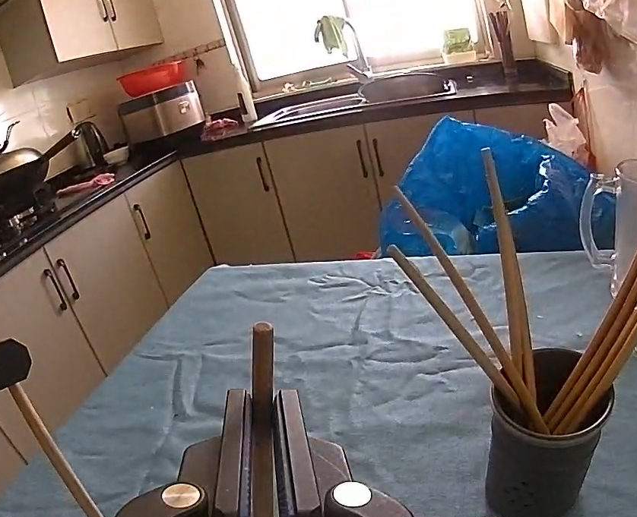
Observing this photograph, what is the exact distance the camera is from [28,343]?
101.4 cm

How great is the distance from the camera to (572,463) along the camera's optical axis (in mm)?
229

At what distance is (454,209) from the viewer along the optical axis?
85.3 centimetres

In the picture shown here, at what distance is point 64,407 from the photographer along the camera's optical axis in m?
1.11

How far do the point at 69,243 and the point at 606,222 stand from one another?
1.28m

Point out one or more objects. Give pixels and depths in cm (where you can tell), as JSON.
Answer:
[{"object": "dark holder", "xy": [544, 440], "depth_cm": 22.5}, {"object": "blue bag", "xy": [483, 190]}, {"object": "darker chopstick", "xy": [264, 486]}, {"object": "clear jug", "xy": [632, 220]}]

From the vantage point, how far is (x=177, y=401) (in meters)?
0.46

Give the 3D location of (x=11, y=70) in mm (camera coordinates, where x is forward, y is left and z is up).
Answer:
(1480, 1211, 792)

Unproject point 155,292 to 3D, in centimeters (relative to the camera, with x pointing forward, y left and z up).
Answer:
(154.3, 56.2, -11.7)

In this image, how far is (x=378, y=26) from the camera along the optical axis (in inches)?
75.13

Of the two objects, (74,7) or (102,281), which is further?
(74,7)

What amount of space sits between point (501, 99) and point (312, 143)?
65.9 cm

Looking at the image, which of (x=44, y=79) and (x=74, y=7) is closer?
(x=74, y=7)

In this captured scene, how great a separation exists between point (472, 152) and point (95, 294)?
3.576ft

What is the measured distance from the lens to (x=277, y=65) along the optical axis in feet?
6.97

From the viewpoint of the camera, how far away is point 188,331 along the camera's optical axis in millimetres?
591

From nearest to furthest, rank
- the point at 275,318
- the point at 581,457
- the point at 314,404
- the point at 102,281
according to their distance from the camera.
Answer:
the point at 581,457 < the point at 314,404 < the point at 275,318 < the point at 102,281

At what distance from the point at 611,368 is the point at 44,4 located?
1.89 meters
